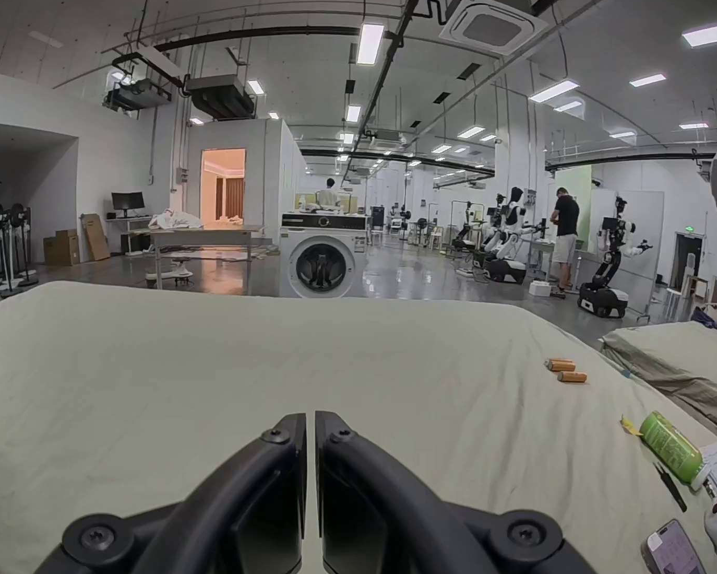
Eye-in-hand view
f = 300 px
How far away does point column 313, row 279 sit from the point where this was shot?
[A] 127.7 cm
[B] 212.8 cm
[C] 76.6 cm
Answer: B
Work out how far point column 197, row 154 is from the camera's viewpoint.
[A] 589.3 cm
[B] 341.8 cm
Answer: A
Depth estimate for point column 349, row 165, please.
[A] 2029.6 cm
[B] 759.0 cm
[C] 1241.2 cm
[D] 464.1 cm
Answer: B
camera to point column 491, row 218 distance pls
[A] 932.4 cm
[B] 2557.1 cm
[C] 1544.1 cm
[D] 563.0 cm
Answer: D
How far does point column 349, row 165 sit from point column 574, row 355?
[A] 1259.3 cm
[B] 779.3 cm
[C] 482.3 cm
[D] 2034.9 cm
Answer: B
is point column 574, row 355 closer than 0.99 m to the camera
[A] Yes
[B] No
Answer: A
